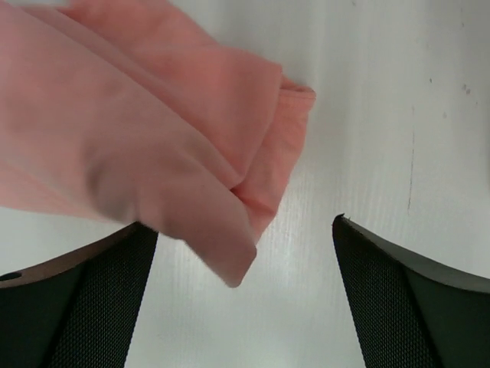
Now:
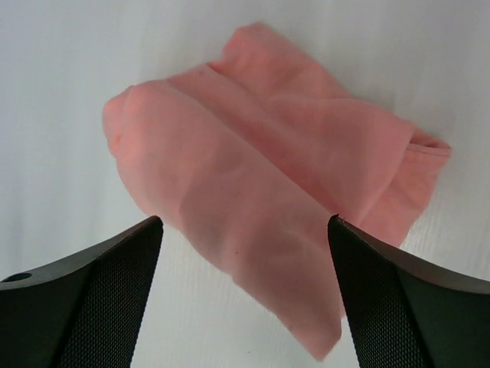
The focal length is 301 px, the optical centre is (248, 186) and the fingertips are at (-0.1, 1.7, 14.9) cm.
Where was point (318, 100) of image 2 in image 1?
[189, 47]
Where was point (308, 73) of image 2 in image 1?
[173, 20]
